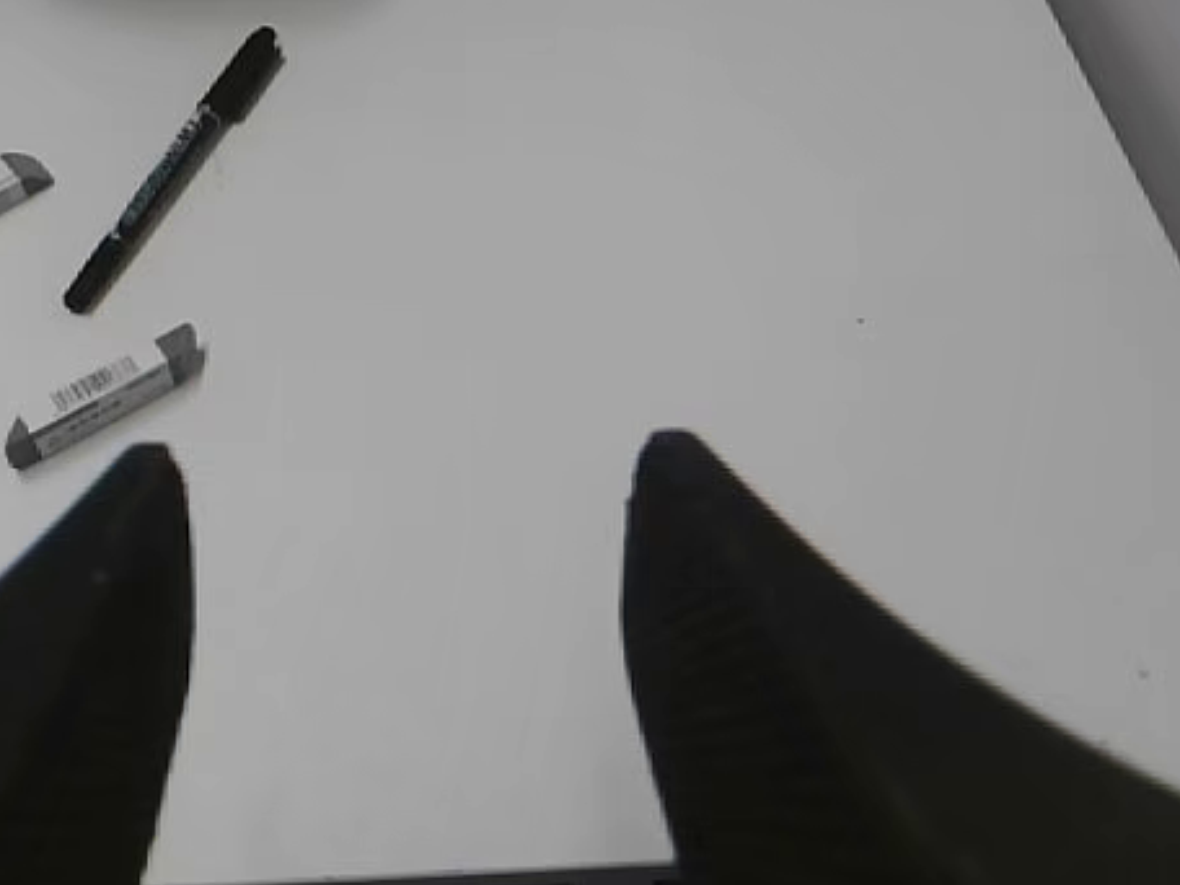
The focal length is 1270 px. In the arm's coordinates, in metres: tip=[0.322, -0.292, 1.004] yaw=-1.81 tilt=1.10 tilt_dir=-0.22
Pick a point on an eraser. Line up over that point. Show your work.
Eraser: pixel (104, 397)
Where the gripper would land: below the picture
Gap right in the picture ≈ -0.095 m
Gap up in the picture ≈ 0.152 m
Picture right, in the arm's axes = (cos(yaw), sin(yaw)) = (cos(-1.81), sin(-1.81)) = (-0.237, -0.972)
Picture up, in the arm's axes = (-sin(yaw), cos(yaw)) = (0.972, -0.237)
Move = gap right · picture right + gap up · picture up = -0.095 · (-0.237, -0.972) + 0.152 · (0.972, -0.237) = (0.170, 0.056) m
Goal = tip + move = (0.322, -0.292) + (0.170, 0.056) = (0.492, -0.236) m
Distance to move = √(0.170² + 0.056²) = 0.179 m
Already lined up (within 0.02 m)? 0.179 ≥ 0.02, so no
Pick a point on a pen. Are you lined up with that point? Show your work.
Pen: pixel (169, 166)
Where the gripper would land: below the picture
Gap right in the picture ≈ -0.085 m
Gap up in the picture ≈ 0.249 m
Picture right, in the arm's axes = (cos(yaw), sin(yaw)) = (cos(-1.81), sin(-1.81)) = (-0.237, -0.972)
Picture up, in the arm's axes = (-sin(yaw), cos(yaw)) = (0.972, -0.237)
Move = gap right · picture right + gap up · picture up = -0.085 · (-0.237, -0.972) + 0.249 · (0.972, -0.237) = (0.262, 0.024) m
Goal = tip + move = (0.322, -0.292) + (0.262, 0.024) = (0.584, -0.268) m
Distance to move = √(0.262² + 0.024²) = 0.263 m
Lined up (within 0.02 m)? 0.263 ≥ 0.02, so no
